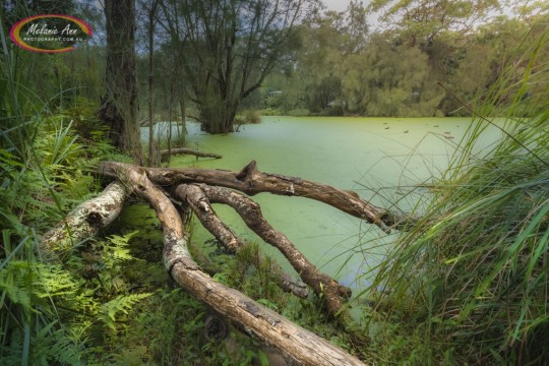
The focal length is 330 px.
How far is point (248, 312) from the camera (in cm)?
170.7
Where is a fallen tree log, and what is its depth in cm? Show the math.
Position in the image: (271, 186)
Edges: (104, 162), (406, 217)
Size in pixels = sqrt((406 - 104)^2 + (217 - 162)^2) = 307 px
True size: about 270.0 cm
Distance = focal length * true size / size in pixels = 330 * 270.0 / 307 = 290.2 cm
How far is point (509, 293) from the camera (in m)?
1.610
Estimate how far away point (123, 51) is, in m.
3.755
